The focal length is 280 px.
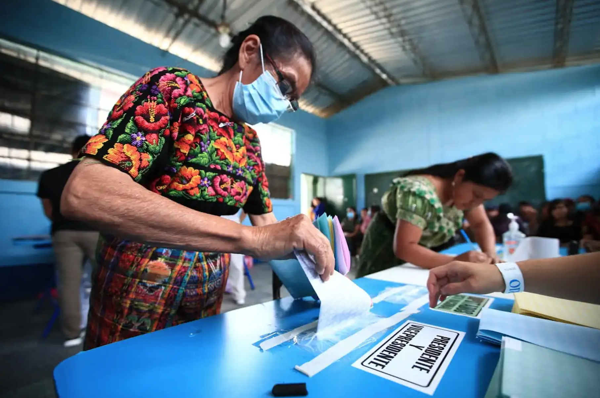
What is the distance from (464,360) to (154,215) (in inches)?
22.3

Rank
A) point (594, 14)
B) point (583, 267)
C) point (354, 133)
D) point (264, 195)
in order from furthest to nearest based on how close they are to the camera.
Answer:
point (354, 133)
point (594, 14)
point (264, 195)
point (583, 267)

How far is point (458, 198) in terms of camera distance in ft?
4.67

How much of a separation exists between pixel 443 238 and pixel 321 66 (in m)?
1.08

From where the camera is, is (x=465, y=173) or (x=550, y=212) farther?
(x=550, y=212)

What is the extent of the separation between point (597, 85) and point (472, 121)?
1.40 meters

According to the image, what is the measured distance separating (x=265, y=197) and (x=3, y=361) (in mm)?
2152

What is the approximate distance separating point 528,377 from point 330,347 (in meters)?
0.28

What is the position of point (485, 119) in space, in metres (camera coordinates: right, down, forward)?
(2.95, -1.27, 4.42)

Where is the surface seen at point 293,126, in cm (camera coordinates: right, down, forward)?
(-14, -150, 578)

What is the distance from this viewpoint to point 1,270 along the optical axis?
2791mm

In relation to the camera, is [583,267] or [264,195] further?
[264,195]

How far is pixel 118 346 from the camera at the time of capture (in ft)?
1.61

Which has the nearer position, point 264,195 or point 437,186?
point 264,195

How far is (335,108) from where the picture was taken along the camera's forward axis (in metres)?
6.14

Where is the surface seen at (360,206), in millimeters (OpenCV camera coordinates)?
(1268, 156, 5836)

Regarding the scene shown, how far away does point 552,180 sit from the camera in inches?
154

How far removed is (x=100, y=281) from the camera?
693 mm

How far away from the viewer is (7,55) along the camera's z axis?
282 cm

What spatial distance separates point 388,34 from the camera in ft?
12.6

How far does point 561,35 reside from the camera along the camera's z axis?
286cm

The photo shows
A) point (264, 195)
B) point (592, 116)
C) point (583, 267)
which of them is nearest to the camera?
point (583, 267)

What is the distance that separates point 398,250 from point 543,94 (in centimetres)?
434
